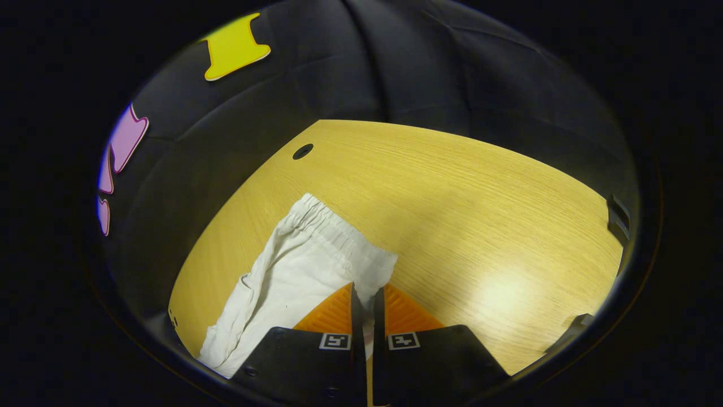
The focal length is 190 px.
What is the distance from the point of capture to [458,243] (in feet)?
0.459

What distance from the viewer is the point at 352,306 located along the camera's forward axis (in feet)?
0.325

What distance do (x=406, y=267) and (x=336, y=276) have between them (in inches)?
2.51

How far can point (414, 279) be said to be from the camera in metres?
0.137

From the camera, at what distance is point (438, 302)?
0.117m

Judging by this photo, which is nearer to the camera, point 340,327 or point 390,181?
point 340,327

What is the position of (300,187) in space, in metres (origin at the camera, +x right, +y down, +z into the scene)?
(-0.100, -0.037, 0.275)

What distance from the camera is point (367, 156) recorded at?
260mm

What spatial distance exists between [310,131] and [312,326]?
1.553ft

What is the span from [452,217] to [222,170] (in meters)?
0.484

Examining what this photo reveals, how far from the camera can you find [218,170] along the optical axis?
33.0 centimetres

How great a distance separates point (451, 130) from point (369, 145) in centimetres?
38.0

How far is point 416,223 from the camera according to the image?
0.168 meters

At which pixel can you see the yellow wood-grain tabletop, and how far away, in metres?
(451, 197), 0.170 metres

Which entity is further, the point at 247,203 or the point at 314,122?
the point at 314,122

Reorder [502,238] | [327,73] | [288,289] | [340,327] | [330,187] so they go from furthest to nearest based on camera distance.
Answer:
[327,73], [330,187], [288,289], [502,238], [340,327]

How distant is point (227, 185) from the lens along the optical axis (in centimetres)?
37.0

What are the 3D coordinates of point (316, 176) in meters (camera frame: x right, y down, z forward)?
(-0.075, -0.057, 0.277)

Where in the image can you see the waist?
(338, 237)
